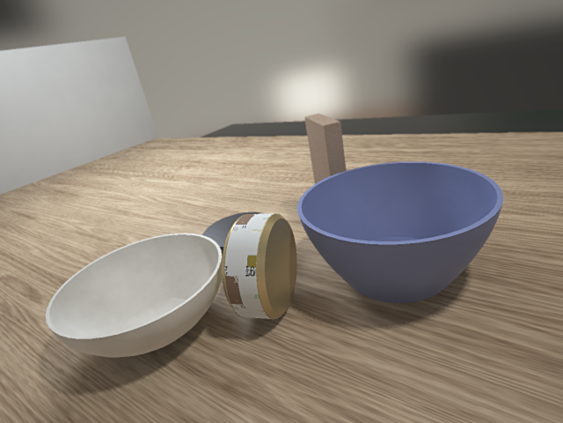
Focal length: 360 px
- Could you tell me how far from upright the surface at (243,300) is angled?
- 4°
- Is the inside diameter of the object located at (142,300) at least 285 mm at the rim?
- no
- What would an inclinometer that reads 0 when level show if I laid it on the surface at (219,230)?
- 0°
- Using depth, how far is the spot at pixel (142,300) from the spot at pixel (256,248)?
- 156 mm
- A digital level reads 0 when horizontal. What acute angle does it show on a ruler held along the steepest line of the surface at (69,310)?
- 66°
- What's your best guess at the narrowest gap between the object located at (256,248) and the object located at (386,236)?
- 11 mm
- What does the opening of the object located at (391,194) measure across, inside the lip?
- 152 mm
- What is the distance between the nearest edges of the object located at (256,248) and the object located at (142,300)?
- 9 mm
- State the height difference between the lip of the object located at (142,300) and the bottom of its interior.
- 50 mm
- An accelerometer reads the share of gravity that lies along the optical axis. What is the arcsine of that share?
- 24°
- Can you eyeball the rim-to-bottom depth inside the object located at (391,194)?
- 69 mm
